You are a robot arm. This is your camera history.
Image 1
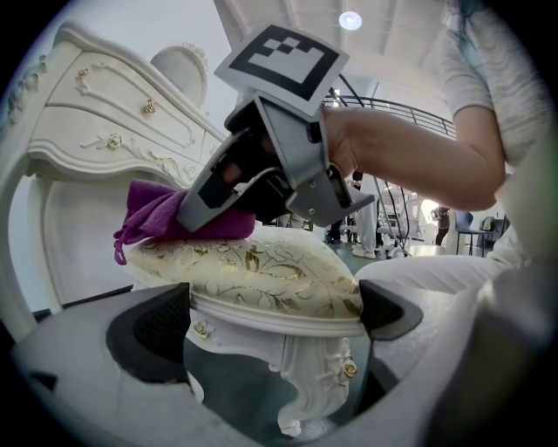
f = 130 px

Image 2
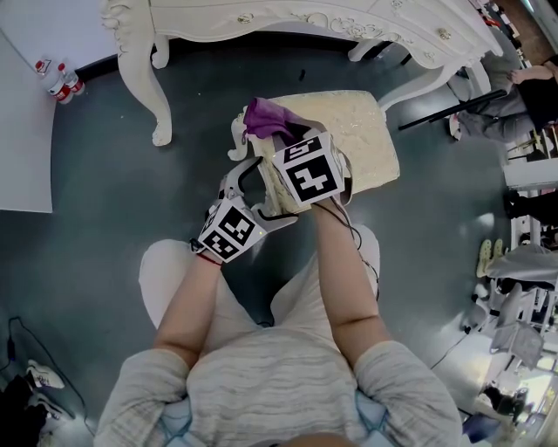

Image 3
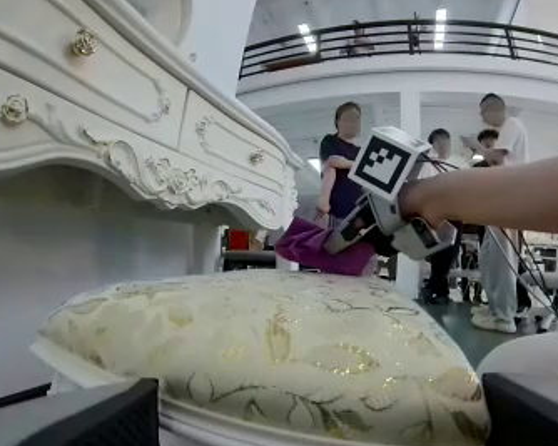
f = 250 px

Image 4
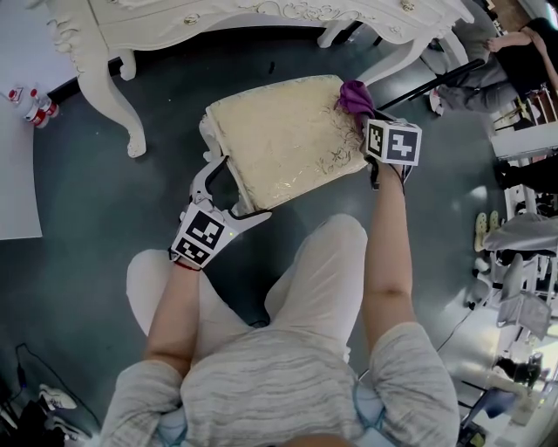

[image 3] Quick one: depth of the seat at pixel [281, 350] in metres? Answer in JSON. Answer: {"answer_m": 0.090}
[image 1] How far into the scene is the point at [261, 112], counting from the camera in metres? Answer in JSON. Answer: {"answer_m": 0.073}
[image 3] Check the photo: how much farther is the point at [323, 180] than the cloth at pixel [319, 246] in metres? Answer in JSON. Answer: {"answer_m": 1.114}
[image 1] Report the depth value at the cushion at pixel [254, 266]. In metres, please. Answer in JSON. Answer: {"answer_m": 0.095}
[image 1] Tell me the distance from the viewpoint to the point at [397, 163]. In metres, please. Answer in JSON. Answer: {"answer_m": 0.103}
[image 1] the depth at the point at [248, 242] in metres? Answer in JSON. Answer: {"answer_m": 0.139}
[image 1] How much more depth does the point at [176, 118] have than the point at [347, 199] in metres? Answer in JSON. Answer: {"answer_m": 0.118}
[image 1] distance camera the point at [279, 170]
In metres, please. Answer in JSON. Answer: {"answer_m": 0.106}
